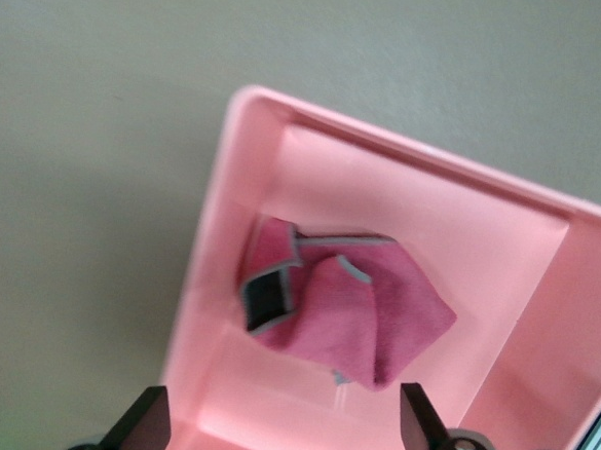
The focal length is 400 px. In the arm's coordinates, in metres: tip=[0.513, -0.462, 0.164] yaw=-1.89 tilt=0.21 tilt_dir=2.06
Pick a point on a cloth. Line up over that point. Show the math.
Cloth: pixel (349, 305)
Going straight down, the gripper lands at: (320, 285)
Error right in the picture ≈ 0.021 m
Error up in the picture ≈ -0.013 m
Picture right, in the arm's axes = (cos(yaw), sin(yaw)) = (cos(-1.89), sin(-1.89)) = (-0.314, -0.949)
Picture up, in the arm's axes = (-sin(yaw), cos(yaw)) = (0.949, -0.314)
Move = error right × picture right + error up × picture up = 0.021 × (-0.314, -0.949) + (-0.013) × (0.949, -0.314) = (-0.019, -0.016) m
New position = tip + move = (0.513, -0.462) + (-0.019, -0.016) = (0.494, -0.478) m
Length of the move = √((-0.019)² + (-0.016)²) = 0.025 m
Already lined up (within 0.02 m)? 0.025 ≥ 0.02, so no
